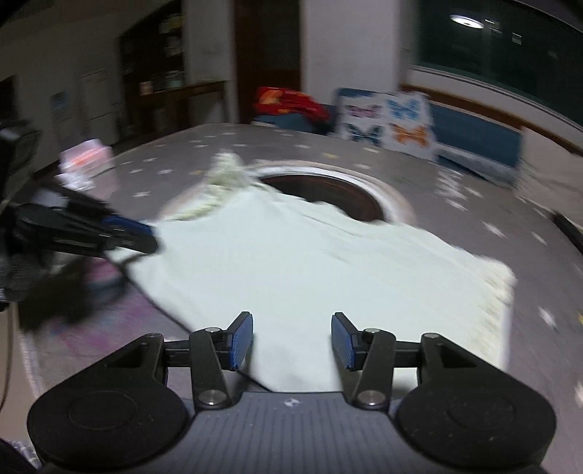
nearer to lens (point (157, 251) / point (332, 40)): point (157, 251)
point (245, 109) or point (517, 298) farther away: point (245, 109)
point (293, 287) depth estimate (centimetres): 22.6
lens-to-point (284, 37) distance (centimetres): 194.7
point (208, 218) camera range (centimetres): 32.0
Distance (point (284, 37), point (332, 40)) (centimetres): 60.7
